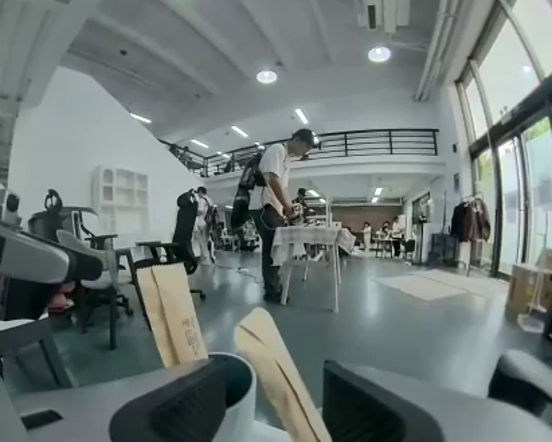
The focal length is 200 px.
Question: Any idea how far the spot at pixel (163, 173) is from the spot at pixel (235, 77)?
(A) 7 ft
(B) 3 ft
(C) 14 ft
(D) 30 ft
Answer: C

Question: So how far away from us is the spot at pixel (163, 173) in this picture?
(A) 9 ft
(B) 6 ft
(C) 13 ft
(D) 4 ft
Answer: C

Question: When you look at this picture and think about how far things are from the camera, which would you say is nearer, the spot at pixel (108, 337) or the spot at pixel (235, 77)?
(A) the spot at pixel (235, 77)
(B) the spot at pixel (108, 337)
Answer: B

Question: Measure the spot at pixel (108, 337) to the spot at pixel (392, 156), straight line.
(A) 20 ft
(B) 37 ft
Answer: A

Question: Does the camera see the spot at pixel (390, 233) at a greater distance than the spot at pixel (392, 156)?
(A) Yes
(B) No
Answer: A

